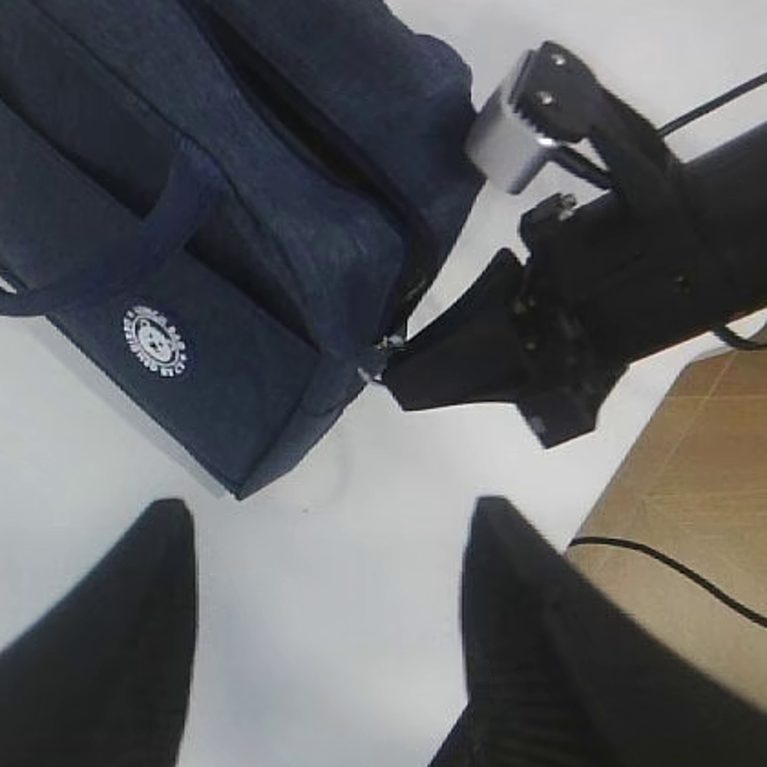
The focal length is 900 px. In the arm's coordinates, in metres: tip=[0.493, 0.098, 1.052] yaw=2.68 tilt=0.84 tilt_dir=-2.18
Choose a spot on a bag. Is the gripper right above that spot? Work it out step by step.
Bag: pixel (198, 145)
Spot straight below the gripper: (207, 716)
Gap right in the image ≈ -0.023 m
Gap up in the image ≈ 0.140 m
Image right, in the arm's axes = (cos(yaw), sin(yaw)) = (cos(2.68), sin(2.68)) = (-0.895, 0.445)
Image up, in the arm's axes = (-sin(yaw), cos(yaw)) = (-0.445, -0.895)
Move = gap right × image right + gap up × image up = -0.023 × (-0.895, 0.445) + 0.140 × (-0.445, -0.895) = (-0.042, -0.136) m
Target = tip + move = (0.493, 0.098) + (-0.042, -0.136) = (0.451, -0.038) m
Length of the move = √((-0.042)² + (-0.136)²) = 0.142 m
Lined up (within 0.02 m)? 0.142 ≥ 0.02, so no
